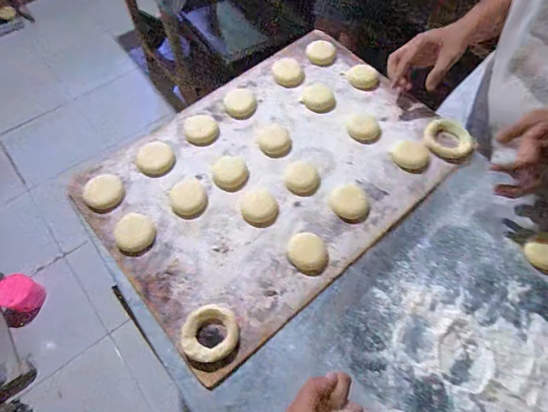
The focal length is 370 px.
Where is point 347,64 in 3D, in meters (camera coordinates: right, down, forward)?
(0.154, -0.295, 0.776)

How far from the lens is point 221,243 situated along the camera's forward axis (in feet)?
1.88

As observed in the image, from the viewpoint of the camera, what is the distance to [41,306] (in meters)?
1.40

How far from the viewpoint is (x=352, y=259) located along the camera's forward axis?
56.5cm

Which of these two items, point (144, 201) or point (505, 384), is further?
point (144, 201)

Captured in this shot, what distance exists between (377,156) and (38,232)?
138.9 centimetres

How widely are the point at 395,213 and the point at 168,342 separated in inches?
15.67

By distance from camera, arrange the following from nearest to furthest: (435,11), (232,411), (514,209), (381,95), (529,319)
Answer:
(232,411)
(529,319)
(514,209)
(381,95)
(435,11)

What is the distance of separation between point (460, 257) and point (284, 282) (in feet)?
0.91

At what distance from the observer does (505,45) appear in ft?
2.21

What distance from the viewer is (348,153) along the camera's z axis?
0.66m

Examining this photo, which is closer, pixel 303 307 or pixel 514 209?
pixel 303 307

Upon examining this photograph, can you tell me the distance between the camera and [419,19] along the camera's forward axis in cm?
153.2

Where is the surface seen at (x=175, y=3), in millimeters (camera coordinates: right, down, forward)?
(-392, -802, 1477)

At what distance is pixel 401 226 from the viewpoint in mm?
601

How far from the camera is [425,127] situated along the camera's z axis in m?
0.67

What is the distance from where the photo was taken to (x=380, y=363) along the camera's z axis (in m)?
0.50

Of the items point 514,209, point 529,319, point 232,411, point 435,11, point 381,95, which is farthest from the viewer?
point 435,11

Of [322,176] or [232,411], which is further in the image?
[322,176]

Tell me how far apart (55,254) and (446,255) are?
1443 mm

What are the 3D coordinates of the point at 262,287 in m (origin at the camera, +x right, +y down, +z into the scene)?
(-0.017, 0.118, 0.540)

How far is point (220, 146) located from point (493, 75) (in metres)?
0.53

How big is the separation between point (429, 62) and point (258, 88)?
0.32 meters
